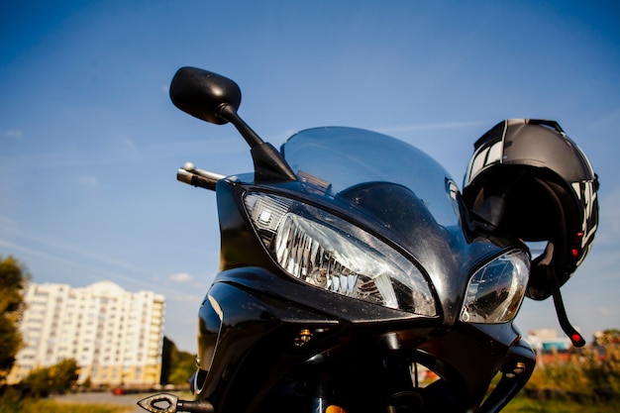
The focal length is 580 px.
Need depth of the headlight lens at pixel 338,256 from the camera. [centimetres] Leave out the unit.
70.4

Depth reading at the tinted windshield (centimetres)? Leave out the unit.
88.5

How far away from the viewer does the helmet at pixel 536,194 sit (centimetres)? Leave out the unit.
113.6

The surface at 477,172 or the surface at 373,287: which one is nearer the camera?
surface at 373,287

